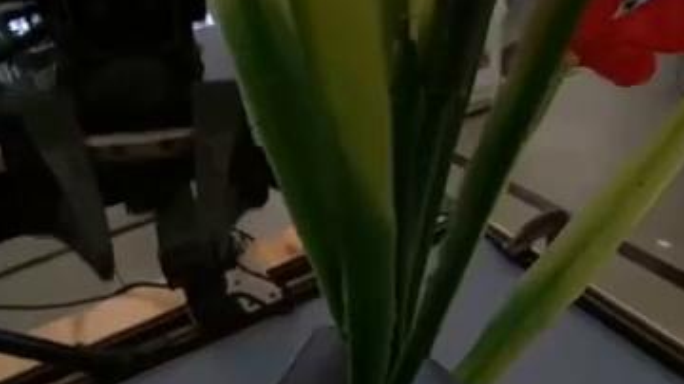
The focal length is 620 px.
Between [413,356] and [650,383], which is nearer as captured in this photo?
[413,356]

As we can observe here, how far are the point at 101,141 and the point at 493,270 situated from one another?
61.1 centimetres

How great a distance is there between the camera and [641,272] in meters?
2.008

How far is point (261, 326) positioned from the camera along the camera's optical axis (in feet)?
2.479

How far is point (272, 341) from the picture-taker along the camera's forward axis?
72.8 centimetres

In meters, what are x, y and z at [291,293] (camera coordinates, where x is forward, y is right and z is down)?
(0.786, -0.066, 0.132)

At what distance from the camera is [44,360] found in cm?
67.5

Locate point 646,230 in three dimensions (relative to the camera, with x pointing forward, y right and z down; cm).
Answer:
(219.5, 105.2, 14.0)

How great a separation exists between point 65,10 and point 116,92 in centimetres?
3.6

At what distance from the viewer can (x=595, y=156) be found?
2.720 metres

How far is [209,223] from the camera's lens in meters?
0.229

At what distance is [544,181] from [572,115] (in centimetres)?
69.0

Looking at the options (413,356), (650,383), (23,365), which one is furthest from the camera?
(23,365)

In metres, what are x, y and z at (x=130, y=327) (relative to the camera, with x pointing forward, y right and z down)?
(0.771, -0.276, 0.176)

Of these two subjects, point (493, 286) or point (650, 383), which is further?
point (493, 286)

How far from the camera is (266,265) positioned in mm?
842

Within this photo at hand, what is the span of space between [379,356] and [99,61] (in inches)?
8.53

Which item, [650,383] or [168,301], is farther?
[168,301]

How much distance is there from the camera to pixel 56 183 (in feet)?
0.700

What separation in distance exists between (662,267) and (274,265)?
1.624m

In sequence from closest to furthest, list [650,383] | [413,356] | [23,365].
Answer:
1. [413,356]
2. [650,383]
3. [23,365]

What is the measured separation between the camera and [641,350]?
635 millimetres
